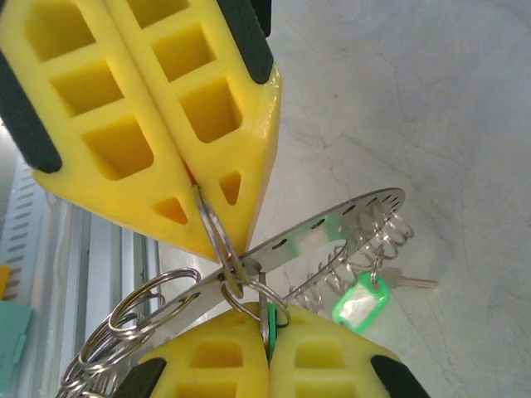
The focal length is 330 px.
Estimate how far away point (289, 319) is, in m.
0.080
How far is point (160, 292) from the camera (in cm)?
24.2
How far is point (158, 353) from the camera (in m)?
0.065
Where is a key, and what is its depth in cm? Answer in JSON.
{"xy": [393, 277], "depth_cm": 21.1}
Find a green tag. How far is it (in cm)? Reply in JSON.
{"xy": [363, 300], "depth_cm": 20.4}
